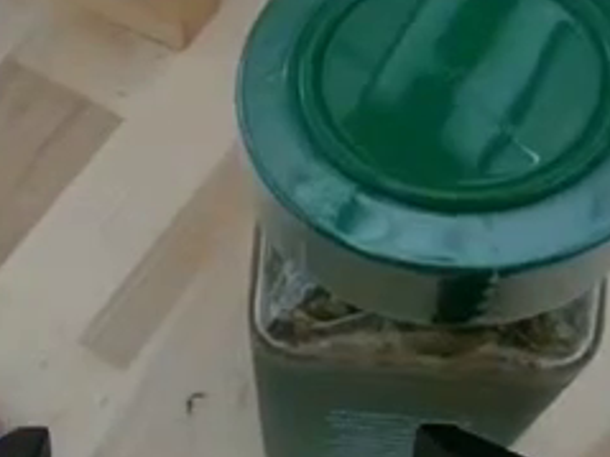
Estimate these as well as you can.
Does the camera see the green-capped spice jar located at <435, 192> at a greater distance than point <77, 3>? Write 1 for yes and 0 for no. 0
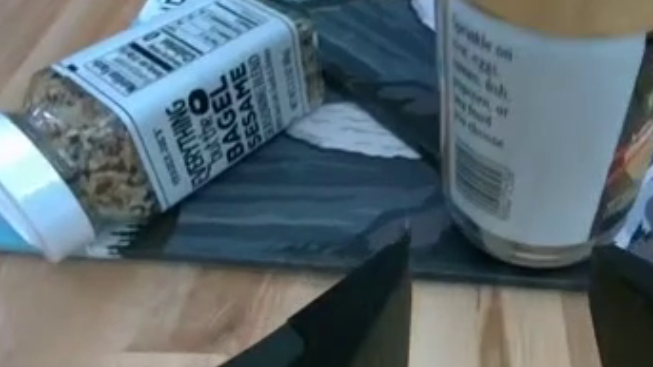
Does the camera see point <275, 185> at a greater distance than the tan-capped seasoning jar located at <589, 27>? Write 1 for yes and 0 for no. 1
